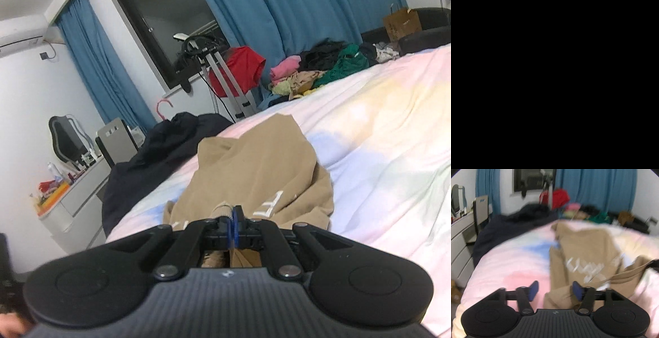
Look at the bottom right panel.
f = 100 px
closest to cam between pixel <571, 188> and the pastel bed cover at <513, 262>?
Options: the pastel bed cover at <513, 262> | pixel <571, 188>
the pastel bed cover at <513, 262>
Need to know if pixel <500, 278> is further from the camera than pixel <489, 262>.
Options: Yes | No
No
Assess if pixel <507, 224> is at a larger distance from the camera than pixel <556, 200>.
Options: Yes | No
No
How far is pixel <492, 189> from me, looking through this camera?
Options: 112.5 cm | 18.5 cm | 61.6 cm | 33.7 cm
112.5 cm
